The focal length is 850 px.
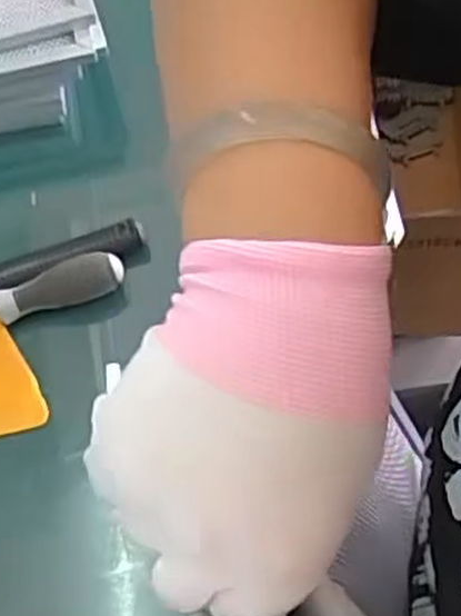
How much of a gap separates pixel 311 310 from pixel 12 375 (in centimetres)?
34.7

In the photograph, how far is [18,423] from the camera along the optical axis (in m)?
0.54

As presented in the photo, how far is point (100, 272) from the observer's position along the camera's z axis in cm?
57.3

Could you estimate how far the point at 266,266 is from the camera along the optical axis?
0.824ft

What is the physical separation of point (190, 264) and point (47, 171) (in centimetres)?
46.9

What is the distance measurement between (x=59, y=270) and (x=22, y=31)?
167 millimetres

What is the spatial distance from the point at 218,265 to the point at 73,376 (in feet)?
1.07

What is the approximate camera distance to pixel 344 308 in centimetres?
25.5

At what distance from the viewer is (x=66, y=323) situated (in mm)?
588

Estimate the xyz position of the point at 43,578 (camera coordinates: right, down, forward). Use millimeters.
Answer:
(-112, 163, 501)

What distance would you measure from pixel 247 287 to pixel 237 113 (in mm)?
55

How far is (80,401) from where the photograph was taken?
0.55m

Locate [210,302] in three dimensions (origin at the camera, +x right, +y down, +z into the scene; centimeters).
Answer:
(-0.6, -0.1, 25.6)

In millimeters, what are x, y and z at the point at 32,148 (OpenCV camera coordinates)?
(-153, -122, 683)

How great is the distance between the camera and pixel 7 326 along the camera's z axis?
22.60 inches

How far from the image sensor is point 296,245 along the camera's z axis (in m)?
0.25

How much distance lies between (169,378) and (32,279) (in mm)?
335

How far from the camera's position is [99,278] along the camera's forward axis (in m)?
0.57
